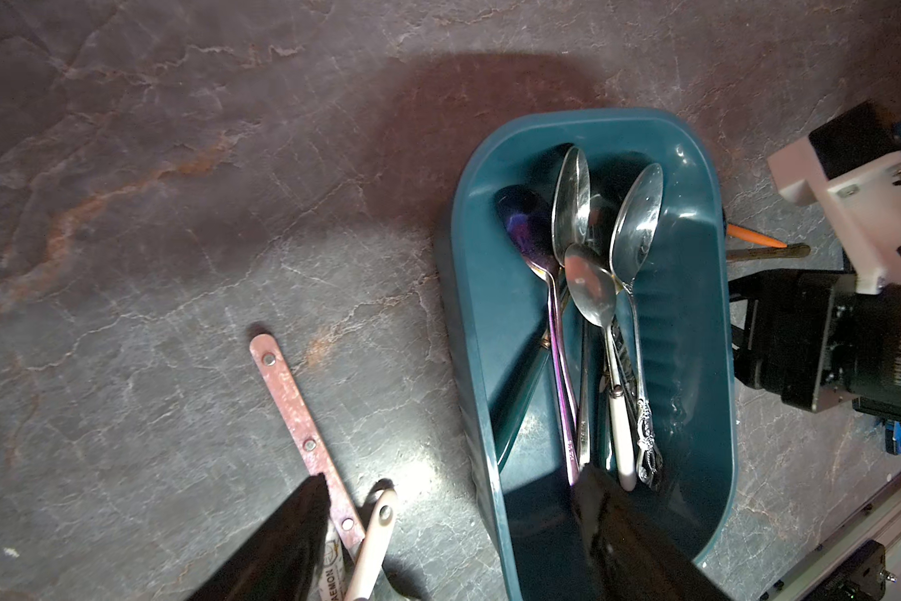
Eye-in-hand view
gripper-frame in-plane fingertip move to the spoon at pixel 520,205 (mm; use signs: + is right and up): (40, 42)
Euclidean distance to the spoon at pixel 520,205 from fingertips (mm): 158
